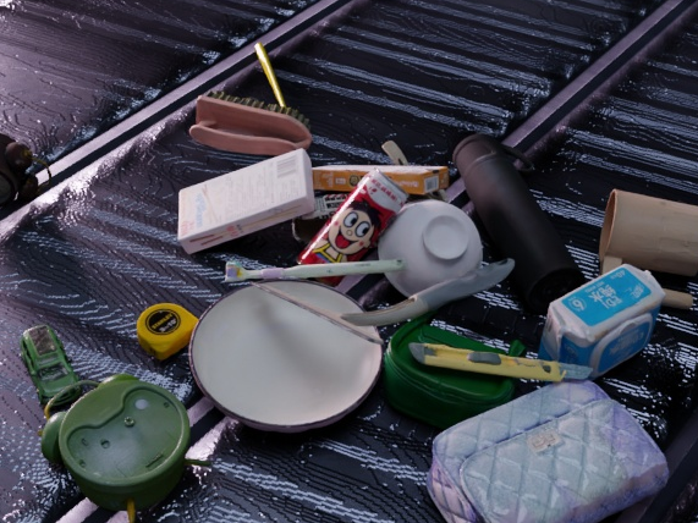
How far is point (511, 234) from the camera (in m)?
1.24
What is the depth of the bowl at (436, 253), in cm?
119.8
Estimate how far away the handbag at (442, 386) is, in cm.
110.6
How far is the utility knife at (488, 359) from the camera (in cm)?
106.6
